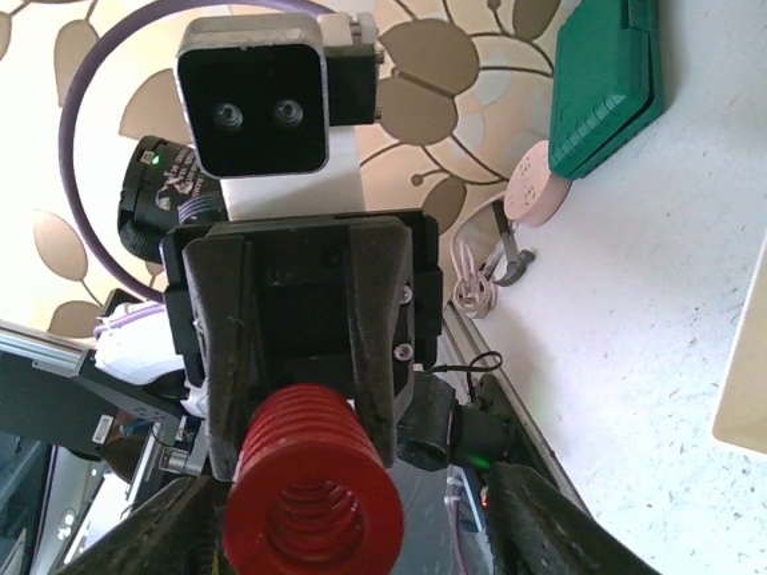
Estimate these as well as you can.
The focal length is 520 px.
Question: Robot, how far are your fingertips from the red coiled large spring (centimeters)?
Answer: The distance from the fingertips to the red coiled large spring is 0.5 cm.

